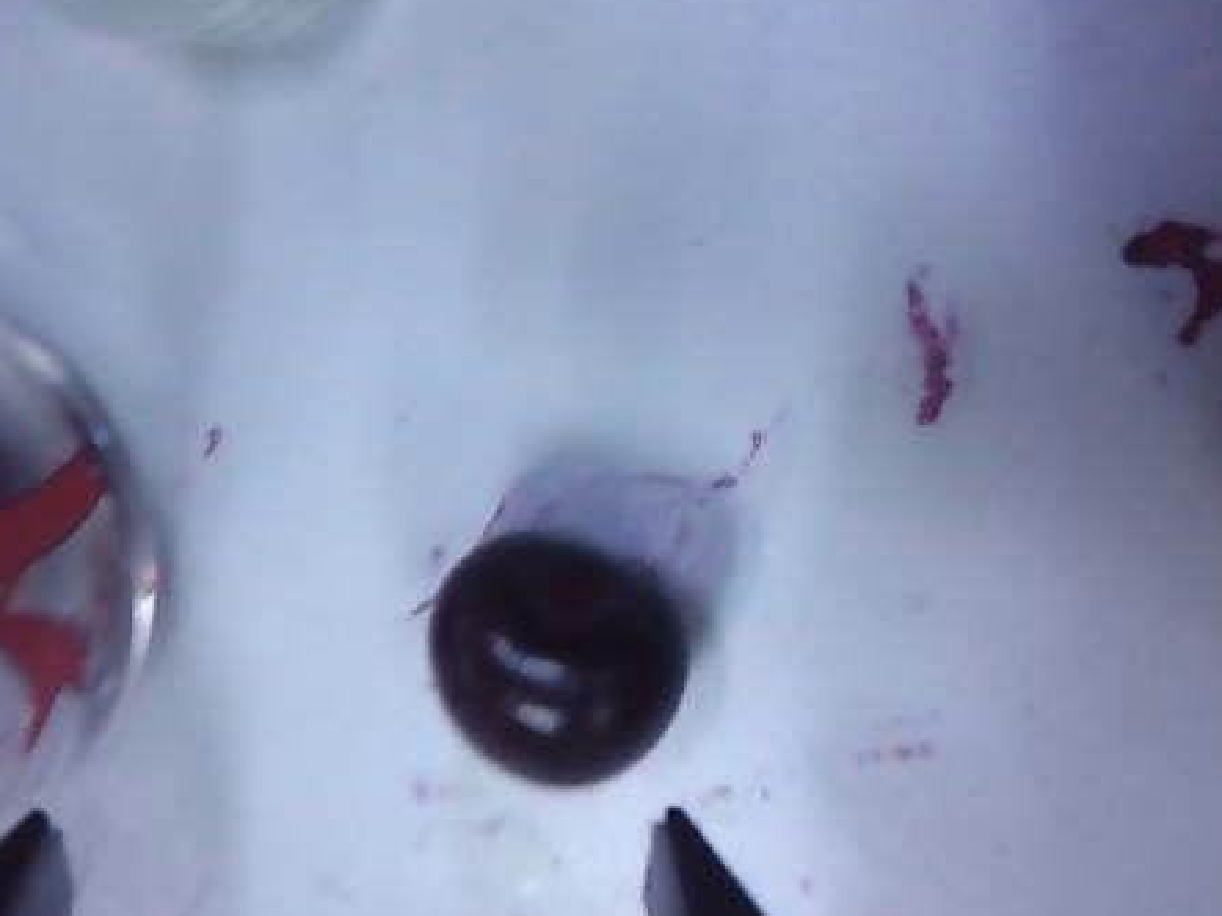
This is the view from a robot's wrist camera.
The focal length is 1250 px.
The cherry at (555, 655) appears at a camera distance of 130 mm.
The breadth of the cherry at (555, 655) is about 27 mm.
